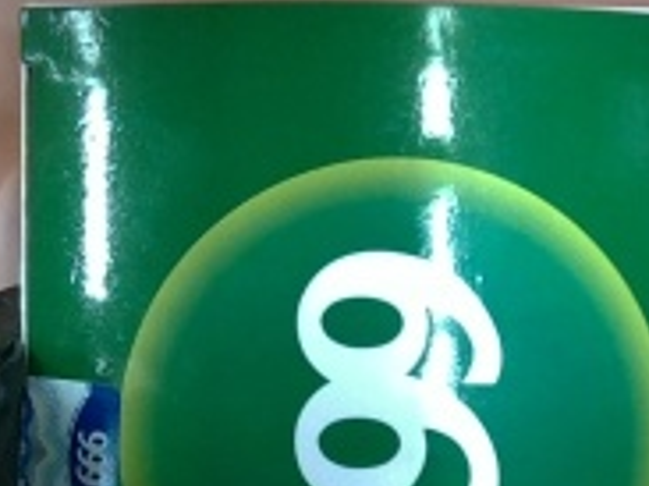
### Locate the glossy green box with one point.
x=388, y=250

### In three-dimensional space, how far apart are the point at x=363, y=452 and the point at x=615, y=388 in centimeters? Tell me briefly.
Taking depth into account, the point at x=363, y=452 and the point at x=615, y=388 are 2.6 cm apart.

